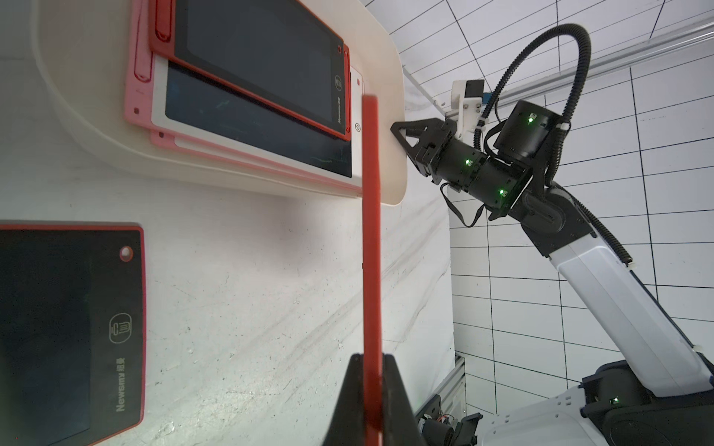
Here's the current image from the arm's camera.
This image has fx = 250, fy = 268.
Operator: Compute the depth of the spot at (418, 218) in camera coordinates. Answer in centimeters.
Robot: Looks like 61.0 cm.
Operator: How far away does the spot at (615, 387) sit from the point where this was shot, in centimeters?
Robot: Around 30.5 cm.
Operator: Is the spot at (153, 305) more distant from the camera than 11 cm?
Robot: Yes.
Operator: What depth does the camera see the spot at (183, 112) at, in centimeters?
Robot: It's roughly 21.8 cm from the lens.
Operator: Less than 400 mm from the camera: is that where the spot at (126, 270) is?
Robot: Yes.
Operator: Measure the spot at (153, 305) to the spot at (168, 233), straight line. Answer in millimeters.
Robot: Straight line: 56 mm.
